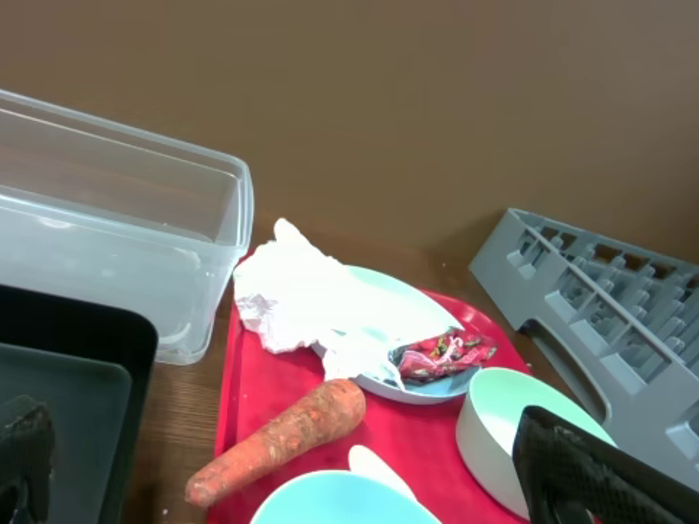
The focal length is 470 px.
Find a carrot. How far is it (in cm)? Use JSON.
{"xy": [281, 434], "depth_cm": 27.4}
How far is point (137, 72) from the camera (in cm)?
53.0
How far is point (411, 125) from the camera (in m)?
0.595
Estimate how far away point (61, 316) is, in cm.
30.1
